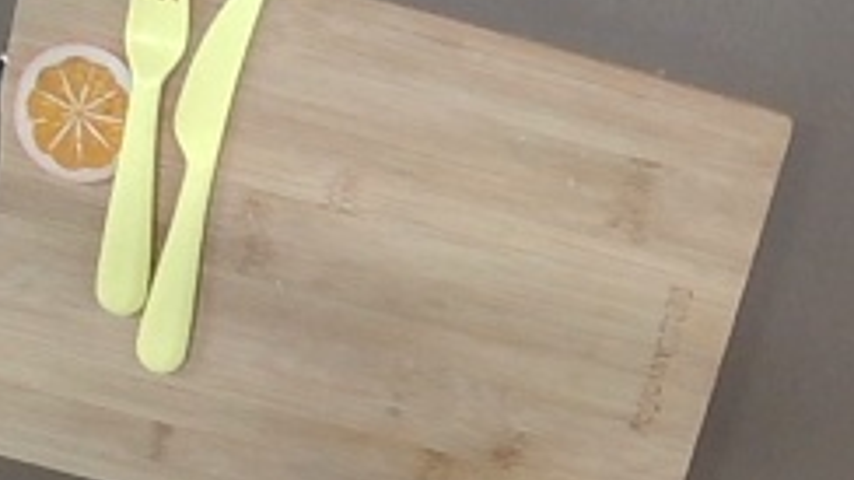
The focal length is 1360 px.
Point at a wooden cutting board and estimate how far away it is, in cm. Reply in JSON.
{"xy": [481, 243], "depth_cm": 58.7}
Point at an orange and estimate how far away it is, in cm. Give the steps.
Pixel: (71, 106)
Endpoints: (56, 174), (83, 44)
Size in the image = √((83 - 56)² + (174 - 44)²) = 133 px
True size ≈ 5.7 cm
Distance = focal length × true size / size in the image = 1360 × 5.7 / 133 = 58.3 cm
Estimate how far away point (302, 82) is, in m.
0.573
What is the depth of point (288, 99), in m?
0.575
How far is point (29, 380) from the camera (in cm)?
60.1
